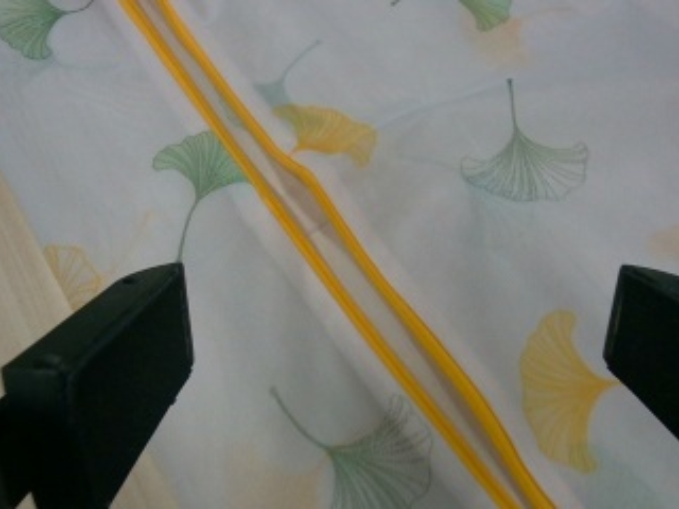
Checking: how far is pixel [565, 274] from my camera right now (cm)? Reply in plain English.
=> The depth of pixel [565, 274] is 17.6 centimetres.
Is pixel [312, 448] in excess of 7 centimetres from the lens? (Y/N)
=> Y
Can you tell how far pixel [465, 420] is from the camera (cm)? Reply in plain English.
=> The camera's distance to pixel [465, 420] comes out to 15.8 centimetres.
